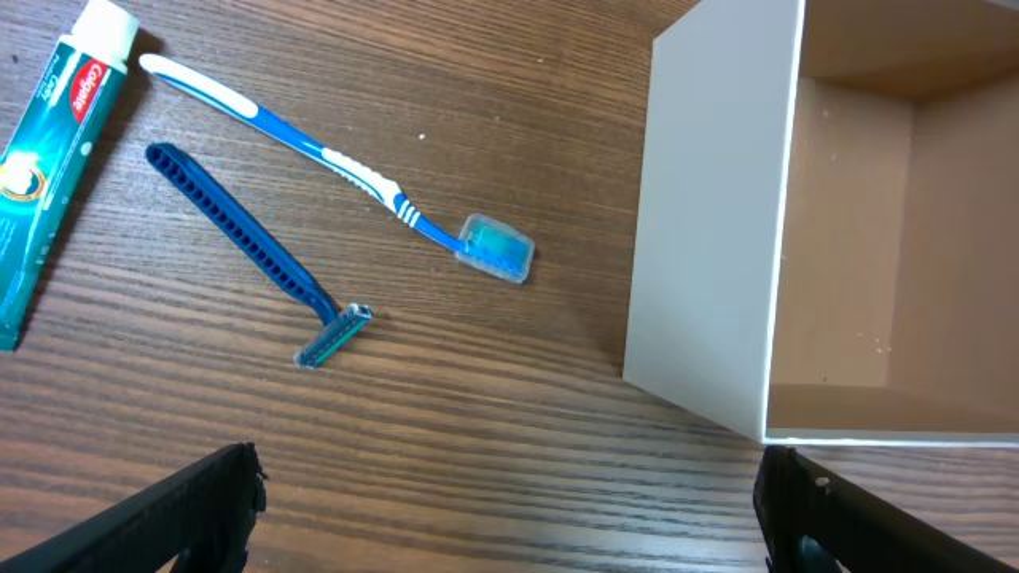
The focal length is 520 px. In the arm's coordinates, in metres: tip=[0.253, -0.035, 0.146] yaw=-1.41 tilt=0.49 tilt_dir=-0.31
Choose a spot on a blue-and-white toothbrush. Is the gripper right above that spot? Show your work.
Blue-and-white toothbrush: at (494, 247)
Going straight down, the gripper lands at: (430, 350)
Error right in the picture ≈ 0.028 m
Error up in the picture ≈ 0.049 m
Picture right, in the arm's axes = (cos(yaw), sin(yaw)) = (cos(-1.41), sin(-1.41)) = (0.160, -0.987)
Picture up, in the arm's axes = (-sin(yaw), cos(yaw)) = (0.987, 0.160)
Move = error right × picture right + error up × picture up = 0.028 × (0.160, -0.987) + 0.049 × (0.987, 0.160) = (0.053, -0.020) m
Goal = tip + move = (0.253, -0.035) + (0.053, -0.020) = (0.306, -0.055) m
Length of the move = √(0.053² + (-0.020)²) = 0.057 m
Lined up (within 0.02 m)? 0.057 ≥ 0.02, so no
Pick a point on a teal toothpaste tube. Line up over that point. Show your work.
Teal toothpaste tube: at (43, 158)
Going straight down, the gripper lands at: (430, 350)
Error right in the picture ≈ -0.149 m
Error up in the picture ≈ 0.079 m
Picture right, in the arm's axes = (cos(yaw), sin(yaw)) = (cos(-1.41), sin(-1.41)) = (0.160, -0.987)
Picture up, in the arm's axes = (-sin(yaw), cos(yaw)) = (0.987, 0.160)
Move = error right × picture right + error up × picture up = -0.149 × (0.160, -0.987) + 0.079 × (0.987, 0.160) = (0.054, 0.160) m
Goal = tip + move = (0.253, -0.035) + (0.054, 0.160) = (0.307, 0.125) m
Length of the move = √(0.054² + 0.160²) = 0.169 m
Lined up to begin with (within 0.02 m)? 0.169 ≥ 0.02, so no
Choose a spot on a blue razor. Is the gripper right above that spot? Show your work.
Blue razor: at (171, 161)
Going straight down, the gripper lands at: (430, 350)
Error right in the picture ≈ -0.109 m
Error up in the picture ≈ 0.083 m
Picture right, in the arm's axes = (cos(yaw), sin(yaw)) = (cos(-1.41), sin(-1.41)) = (0.160, -0.987)
Picture up, in the arm's axes = (-sin(yaw), cos(yaw)) = (0.987, 0.160)
Move = error right × picture right + error up × picture up = -0.109 × (0.160, -0.987) + 0.083 × (0.987, 0.160) = (0.064, 0.121) m
Goal = tip + move = (0.253, -0.035) + (0.064, 0.121) = (0.317, 0.086) m
Length of the move = √(0.064² + 0.121²) = 0.137 m
Lined up (within 0.02 m)? 0.137 ≥ 0.02, so no
